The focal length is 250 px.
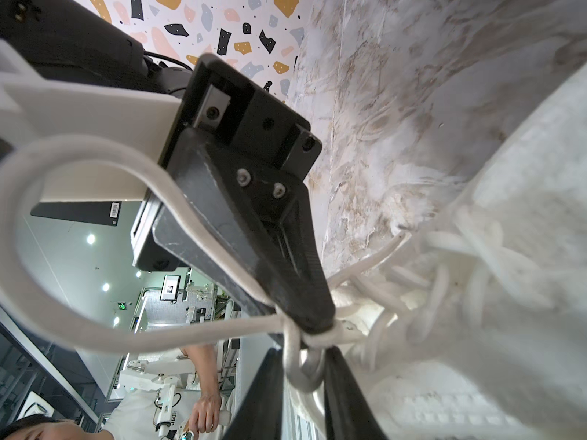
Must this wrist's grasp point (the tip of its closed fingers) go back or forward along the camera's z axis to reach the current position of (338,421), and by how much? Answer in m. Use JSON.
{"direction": "back", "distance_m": 0.033}

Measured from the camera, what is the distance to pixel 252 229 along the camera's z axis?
3.42 inches

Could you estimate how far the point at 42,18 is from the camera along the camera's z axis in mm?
113

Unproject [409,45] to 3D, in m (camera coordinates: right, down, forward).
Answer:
(0.094, -0.132, 0.195)

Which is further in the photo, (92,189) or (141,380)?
(141,380)

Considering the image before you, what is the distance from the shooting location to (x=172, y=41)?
0.59 metres

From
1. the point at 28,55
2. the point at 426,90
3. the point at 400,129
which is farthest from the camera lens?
the point at 400,129

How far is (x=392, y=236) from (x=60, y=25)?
21.6 centimetres

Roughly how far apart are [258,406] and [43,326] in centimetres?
4.9

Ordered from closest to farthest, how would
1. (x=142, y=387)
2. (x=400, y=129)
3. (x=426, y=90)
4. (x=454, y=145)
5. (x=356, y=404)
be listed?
(x=356, y=404)
(x=454, y=145)
(x=426, y=90)
(x=400, y=129)
(x=142, y=387)

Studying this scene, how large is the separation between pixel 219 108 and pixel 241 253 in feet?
0.21

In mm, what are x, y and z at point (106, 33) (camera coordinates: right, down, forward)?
(-96, -90, 130)

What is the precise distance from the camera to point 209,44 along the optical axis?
603 mm

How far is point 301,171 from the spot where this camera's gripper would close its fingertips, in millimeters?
85

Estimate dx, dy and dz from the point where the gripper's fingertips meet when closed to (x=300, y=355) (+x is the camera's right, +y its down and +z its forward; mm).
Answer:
(-2, -9, -16)

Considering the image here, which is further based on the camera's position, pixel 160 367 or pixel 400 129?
pixel 160 367

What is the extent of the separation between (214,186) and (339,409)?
75mm

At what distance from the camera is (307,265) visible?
0.10m

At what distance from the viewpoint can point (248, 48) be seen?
0.61m

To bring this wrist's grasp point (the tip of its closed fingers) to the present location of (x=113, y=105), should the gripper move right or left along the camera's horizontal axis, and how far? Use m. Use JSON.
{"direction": "left", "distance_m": 0.068}

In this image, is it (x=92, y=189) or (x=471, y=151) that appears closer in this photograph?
(x=92, y=189)

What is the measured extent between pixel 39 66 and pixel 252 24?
0.59 m

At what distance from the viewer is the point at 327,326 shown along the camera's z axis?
0.08 meters

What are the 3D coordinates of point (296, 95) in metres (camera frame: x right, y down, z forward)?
(0.008, -0.248, 0.527)

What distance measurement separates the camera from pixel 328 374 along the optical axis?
0.08 metres

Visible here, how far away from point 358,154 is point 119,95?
205mm

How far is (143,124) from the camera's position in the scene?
0.10 meters
